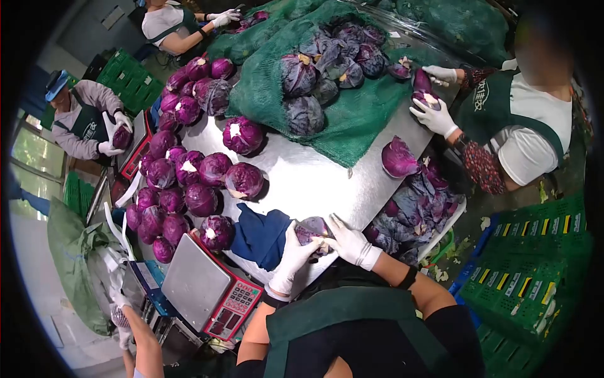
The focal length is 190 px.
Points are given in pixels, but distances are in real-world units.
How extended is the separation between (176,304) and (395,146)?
36.57 inches

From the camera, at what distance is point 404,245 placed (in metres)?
0.707

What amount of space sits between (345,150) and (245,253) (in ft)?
1.428

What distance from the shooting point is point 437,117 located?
1.552ft

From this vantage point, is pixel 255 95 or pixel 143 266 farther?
pixel 143 266

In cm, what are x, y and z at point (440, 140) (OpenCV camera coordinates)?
(66.9, -22.8, 76.0)

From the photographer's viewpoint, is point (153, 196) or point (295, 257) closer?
point (295, 257)

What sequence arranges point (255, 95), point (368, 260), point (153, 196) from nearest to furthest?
point (368, 260) < point (255, 95) < point (153, 196)

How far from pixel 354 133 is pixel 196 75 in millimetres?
700

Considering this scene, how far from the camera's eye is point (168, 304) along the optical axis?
0.487m

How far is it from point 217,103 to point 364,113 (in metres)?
0.509

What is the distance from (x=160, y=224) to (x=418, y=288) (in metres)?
0.809

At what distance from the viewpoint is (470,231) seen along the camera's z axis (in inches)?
44.23

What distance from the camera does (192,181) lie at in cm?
57.2

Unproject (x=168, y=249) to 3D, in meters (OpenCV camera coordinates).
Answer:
(-0.515, 0.240, 0.570)

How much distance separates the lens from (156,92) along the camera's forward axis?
6.243ft

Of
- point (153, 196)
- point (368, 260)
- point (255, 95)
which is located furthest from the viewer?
point (153, 196)

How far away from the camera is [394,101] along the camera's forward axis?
0.548 m

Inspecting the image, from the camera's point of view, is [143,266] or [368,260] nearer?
[368,260]

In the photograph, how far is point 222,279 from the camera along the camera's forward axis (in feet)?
1.513

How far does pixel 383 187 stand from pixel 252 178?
0.392 m

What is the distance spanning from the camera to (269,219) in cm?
57.3

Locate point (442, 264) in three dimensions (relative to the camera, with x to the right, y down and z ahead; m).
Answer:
(1.057, 0.597, 1.106)
